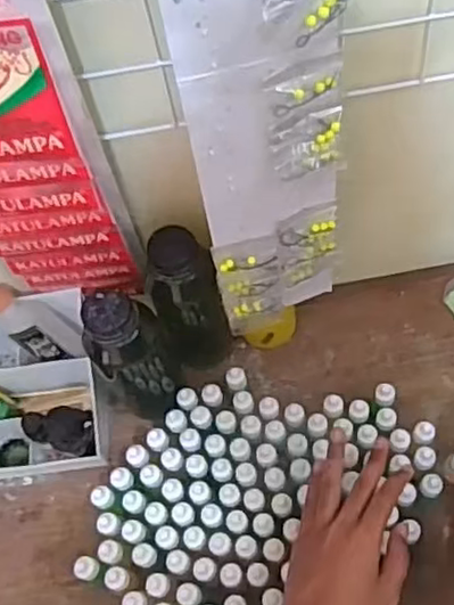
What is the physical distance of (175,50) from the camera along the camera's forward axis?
390mm

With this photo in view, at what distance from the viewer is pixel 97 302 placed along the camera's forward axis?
566mm

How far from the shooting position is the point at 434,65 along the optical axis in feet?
1.60

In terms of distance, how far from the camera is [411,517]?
597 millimetres

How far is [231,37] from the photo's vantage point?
389 mm

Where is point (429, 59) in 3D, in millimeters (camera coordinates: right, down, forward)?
(139, -165, 482)

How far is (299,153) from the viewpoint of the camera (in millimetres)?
471

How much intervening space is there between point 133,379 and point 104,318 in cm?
10.9

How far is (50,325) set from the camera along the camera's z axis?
26.80 inches

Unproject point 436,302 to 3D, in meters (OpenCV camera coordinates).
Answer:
(0.217, 0.000, 0.725)

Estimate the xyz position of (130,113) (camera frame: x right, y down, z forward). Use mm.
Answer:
(-65, -129, 502)

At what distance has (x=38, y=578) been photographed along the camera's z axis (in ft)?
2.16

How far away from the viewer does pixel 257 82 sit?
0.42 metres

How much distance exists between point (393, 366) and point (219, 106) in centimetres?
37.0

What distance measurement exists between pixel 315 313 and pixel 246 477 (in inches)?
7.70
